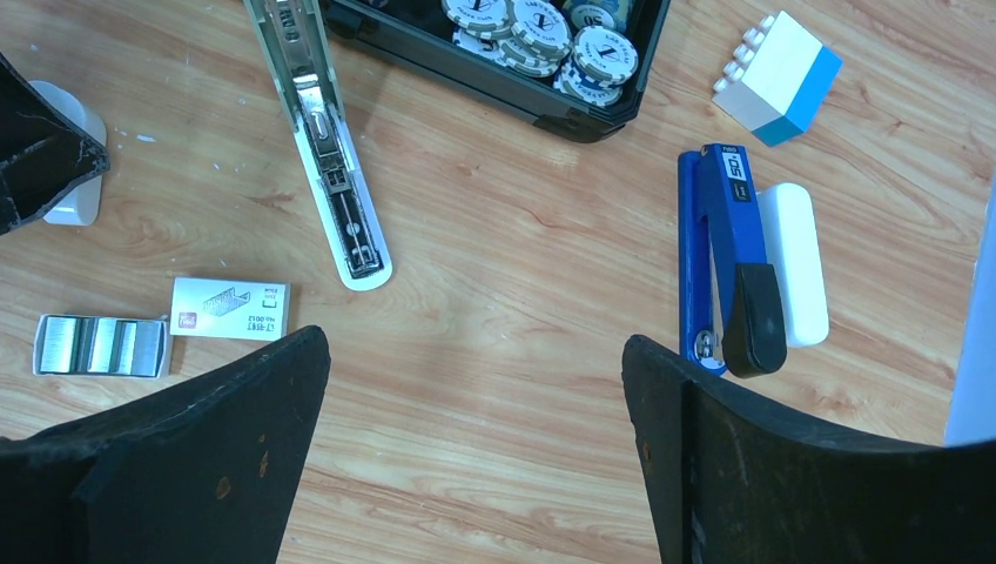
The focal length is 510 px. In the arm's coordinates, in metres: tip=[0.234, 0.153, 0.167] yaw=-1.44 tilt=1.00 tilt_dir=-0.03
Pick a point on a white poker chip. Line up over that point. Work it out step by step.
White poker chip: pixel (606, 58)
Spot straight below the gripper: (425, 335)
Gap right in the image ~ 0.097 m
Gap up in the image ~ 0.157 m
Image right, in the arm's axes = (cos(yaw), sin(yaw)) = (cos(-1.44), sin(-1.44)) = (0.130, -0.991)
Image up, in the arm's axes = (-sin(yaw), cos(yaw)) = (0.991, 0.130)
Move = gap right * image right + gap up * image up = 0.097 * (0.130, -0.991) + 0.157 * (0.991, 0.130) = (0.168, -0.076) m
New position = tip + move = (0.234, 0.153) + (0.168, -0.076) = (0.402, 0.077) m
Length of the move = sqrt(0.168**2 + (-0.076)**2) = 0.184 m
Lined up already (within 0.02 m)? 0.184 >= 0.02, so no
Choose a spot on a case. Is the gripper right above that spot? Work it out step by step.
Case: pixel (403, 32)
Spot straight below the gripper: (425, 335)
Gap right in the image ~ -0.018 m
Gap up in the image ~ 0.158 m
Image right, in the arm's axes = (cos(yaw), sin(yaw)) = (cos(-1.44), sin(-1.44)) = (0.130, -0.991)
Image up, in the arm's axes = (-sin(yaw), cos(yaw)) = (0.991, 0.130)
Move = gap right * image right + gap up * image up = -0.018 * (0.130, -0.991) + 0.158 * (0.991, 0.130) = (0.154, 0.038) m
New position = tip + move = (0.234, 0.153) + (0.154, 0.038) = (0.388, 0.191) m
Length of the move = sqrt(0.154**2 + 0.038**2) = 0.159 m
Lined up (within 0.02 m)? 0.159 >= 0.02, so no
